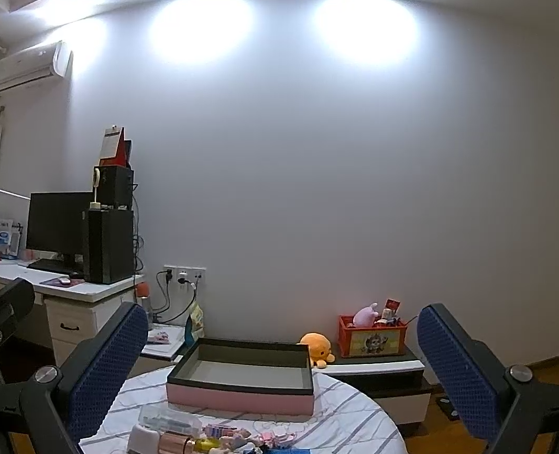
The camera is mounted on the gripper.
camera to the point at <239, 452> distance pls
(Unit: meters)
around 0.38 m
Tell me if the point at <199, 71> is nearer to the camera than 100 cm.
no
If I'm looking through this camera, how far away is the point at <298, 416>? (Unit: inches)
around 20 in
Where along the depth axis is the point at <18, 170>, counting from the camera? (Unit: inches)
around 69 in
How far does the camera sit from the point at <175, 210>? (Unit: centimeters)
around 170 cm
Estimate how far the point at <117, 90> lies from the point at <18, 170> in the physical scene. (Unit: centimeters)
around 100 cm
